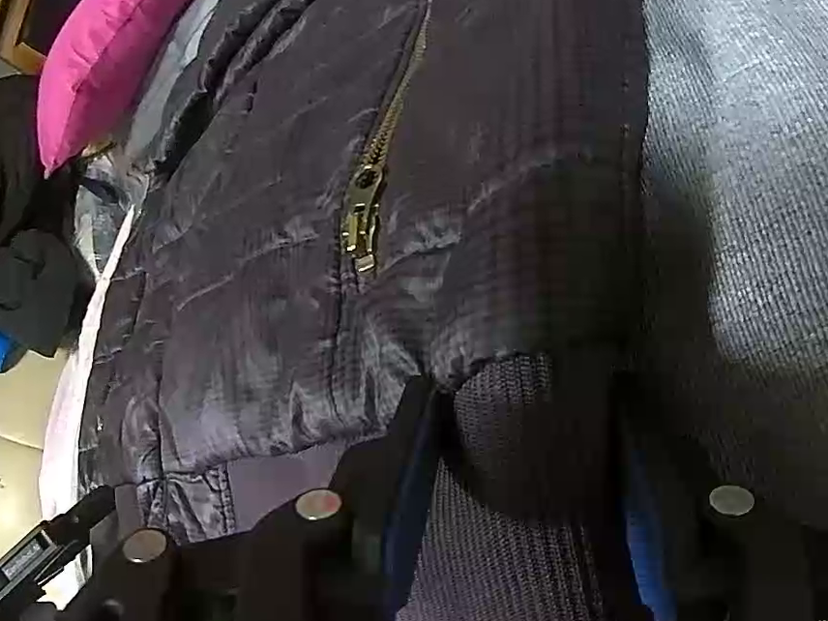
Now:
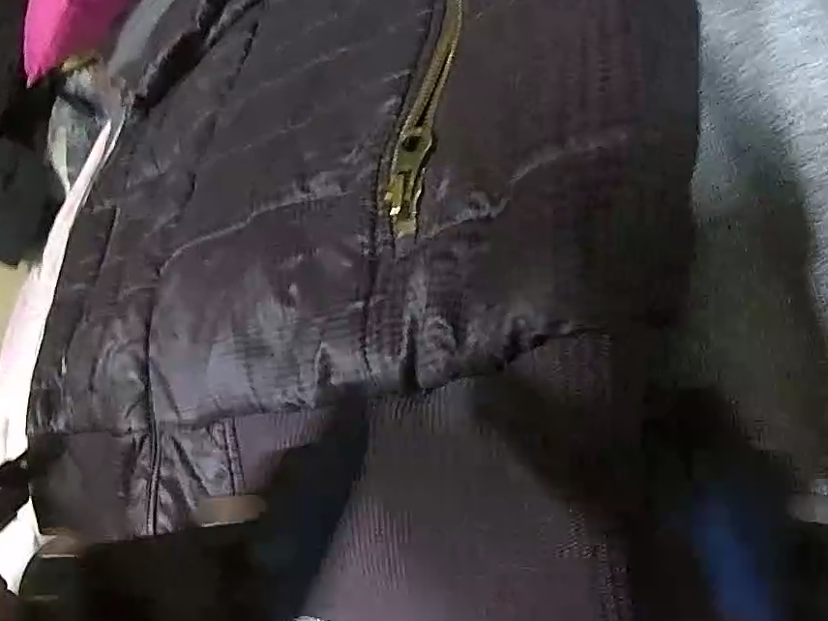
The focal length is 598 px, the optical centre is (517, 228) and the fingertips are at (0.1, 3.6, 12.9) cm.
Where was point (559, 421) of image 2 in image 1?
[506, 448]
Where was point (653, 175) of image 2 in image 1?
[589, 190]
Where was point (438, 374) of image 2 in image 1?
[397, 407]
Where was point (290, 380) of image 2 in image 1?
[272, 423]
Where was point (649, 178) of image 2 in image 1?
[585, 194]
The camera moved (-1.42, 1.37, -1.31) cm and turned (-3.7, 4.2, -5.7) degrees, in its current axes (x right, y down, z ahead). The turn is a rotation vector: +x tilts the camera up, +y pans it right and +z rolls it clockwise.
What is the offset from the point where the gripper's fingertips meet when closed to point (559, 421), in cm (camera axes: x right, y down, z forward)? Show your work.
In image 1: (506, 448)
Lens distortion: too large to triangulate
Estimated depth ≈ 9.7 cm
Right of the camera = (x - centre x) · depth / focal length = (559 - 517) · 9.7 / 598 = 0.7 cm
Down from the camera = (y - centre y) · depth / focal length = (421 - 228) · 9.7 / 598 = 3.1 cm
Offset = (right, down, depth) - fingertips = (0.7, 3.1, 9.7) - (0.1, 3.6, 12.9) = (0.6, -0.5, -3.2) cm
Is that point where the fingertips would close? maybe
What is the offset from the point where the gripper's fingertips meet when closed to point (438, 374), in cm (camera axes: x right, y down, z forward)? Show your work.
In image 1: (397, 407)
Lens distortion: too large to triangulate
Estimated depth ≈ 11.3 cm
Right of the camera = (x - centre x) · depth / focal length = (438 - 517) · 11.3 / 598 = -1.5 cm
Down from the camera = (y - centre y) · depth / focal length = (374 - 228) · 11.3 / 598 = 2.8 cm
Offset = (right, down, depth) - fingertips = (-1.5, 2.8, 11.3) - (0.1, 3.6, 12.9) = (-1.6, -0.8, -1.6) cm
Is that point where the fingertips would close? maybe
